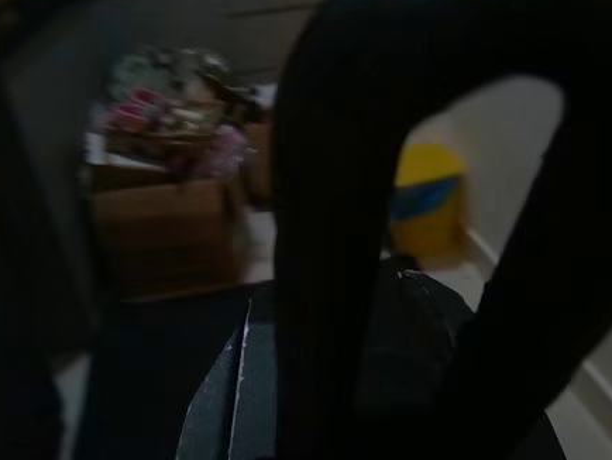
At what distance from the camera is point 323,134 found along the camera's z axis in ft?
0.17

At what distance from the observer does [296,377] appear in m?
0.07

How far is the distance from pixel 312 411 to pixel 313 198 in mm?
29

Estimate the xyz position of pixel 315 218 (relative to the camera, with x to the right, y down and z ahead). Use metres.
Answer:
(0.001, -0.001, 0.055)

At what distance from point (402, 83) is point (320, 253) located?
0.02 m

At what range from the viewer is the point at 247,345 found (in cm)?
8.3

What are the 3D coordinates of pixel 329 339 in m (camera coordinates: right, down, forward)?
(0.003, 0.012, 0.064)

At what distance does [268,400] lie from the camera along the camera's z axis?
7.4cm

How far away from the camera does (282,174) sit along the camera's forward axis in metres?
0.06

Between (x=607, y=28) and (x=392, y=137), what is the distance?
19 millimetres

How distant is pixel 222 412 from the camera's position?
73 millimetres

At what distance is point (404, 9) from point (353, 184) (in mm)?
16

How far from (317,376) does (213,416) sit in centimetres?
1.5

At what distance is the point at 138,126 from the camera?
56.50 inches

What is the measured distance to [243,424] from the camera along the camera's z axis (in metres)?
0.07

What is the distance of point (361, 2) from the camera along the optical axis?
4.6 centimetres

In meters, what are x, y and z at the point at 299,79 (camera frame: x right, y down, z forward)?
(-0.001, -0.014, 0.050)
